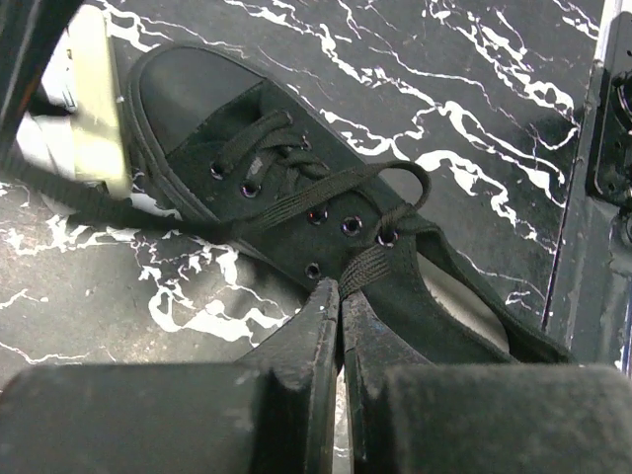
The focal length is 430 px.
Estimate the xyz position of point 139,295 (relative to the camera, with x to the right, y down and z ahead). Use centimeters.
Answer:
(-8.6, 2.9, 21.5)

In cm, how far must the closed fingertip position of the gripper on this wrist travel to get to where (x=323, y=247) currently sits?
4.7

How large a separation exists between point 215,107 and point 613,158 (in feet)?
0.96

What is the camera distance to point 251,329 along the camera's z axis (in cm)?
22.1

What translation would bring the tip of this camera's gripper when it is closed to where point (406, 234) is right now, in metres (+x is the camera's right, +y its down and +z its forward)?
(0.031, -0.020, 0.034)

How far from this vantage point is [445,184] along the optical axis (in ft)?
0.90

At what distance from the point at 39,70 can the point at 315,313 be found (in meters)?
0.08

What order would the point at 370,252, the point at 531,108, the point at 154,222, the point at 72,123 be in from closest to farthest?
1. the point at 370,252
2. the point at 72,123
3. the point at 154,222
4. the point at 531,108

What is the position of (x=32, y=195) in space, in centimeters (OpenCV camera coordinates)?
(-13.9, -2.1, 21.8)

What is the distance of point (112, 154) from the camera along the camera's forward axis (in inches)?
8.07

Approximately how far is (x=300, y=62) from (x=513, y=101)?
6.36 inches

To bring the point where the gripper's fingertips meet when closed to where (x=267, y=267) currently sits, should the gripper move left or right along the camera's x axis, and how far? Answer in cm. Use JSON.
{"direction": "left", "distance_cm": 3.4}

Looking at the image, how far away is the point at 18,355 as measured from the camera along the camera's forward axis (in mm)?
197

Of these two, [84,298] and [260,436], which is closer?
[260,436]

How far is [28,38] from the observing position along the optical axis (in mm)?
83

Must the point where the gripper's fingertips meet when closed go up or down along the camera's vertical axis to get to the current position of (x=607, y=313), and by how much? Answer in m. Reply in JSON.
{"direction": "down", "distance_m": 0.033}

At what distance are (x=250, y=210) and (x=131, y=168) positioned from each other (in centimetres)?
7.8

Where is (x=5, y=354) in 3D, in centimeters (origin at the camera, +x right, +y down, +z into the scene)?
(-13.7, 5.2, 19.6)

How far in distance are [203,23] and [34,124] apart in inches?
4.75

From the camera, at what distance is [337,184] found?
19.3 centimetres

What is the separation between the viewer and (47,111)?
0.672 feet

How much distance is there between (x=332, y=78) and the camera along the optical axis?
0.912 feet

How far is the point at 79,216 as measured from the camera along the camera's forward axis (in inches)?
8.66

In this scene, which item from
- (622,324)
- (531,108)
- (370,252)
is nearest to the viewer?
(370,252)

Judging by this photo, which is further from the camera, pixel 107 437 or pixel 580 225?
pixel 580 225

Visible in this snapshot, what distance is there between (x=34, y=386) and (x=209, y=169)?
0.560ft

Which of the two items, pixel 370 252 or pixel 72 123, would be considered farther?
pixel 72 123
